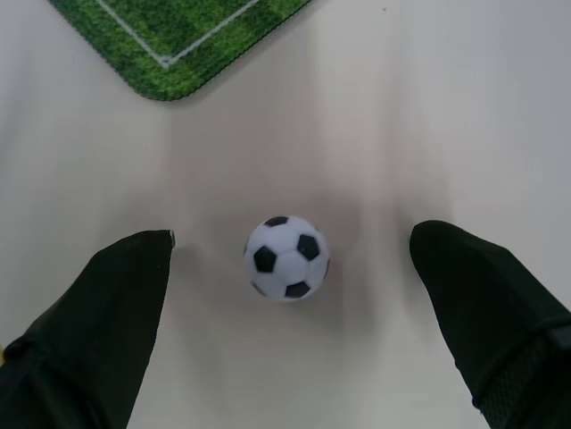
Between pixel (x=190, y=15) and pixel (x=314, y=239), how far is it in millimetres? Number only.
98
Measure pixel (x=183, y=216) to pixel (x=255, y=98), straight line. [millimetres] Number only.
47
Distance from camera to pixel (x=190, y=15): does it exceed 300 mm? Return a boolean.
false
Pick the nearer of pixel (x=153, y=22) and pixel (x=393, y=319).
pixel (x=393, y=319)
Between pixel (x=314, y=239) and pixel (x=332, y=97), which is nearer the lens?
pixel (x=314, y=239)
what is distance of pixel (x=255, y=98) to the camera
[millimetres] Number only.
121
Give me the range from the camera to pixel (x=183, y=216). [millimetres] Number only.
109
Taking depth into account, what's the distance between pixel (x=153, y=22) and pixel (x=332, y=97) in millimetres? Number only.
71
